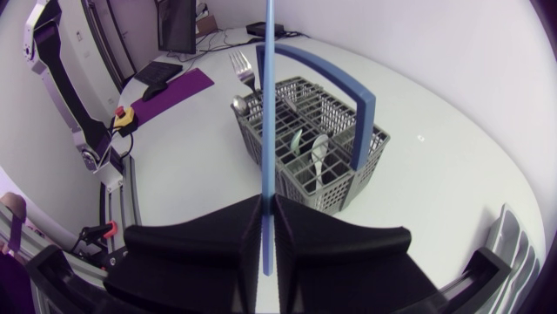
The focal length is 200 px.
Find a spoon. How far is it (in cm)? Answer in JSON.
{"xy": [238, 101], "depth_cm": 29.7}
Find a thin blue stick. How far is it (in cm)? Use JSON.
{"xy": [267, 188], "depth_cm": 10.5}
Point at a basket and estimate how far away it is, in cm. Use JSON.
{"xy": [337, 186], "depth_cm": 22.0}
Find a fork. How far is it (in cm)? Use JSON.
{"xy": [240, 64], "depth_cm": 28.8}
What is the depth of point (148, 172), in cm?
41.8
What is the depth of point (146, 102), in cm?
67.2
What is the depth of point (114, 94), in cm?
204.3
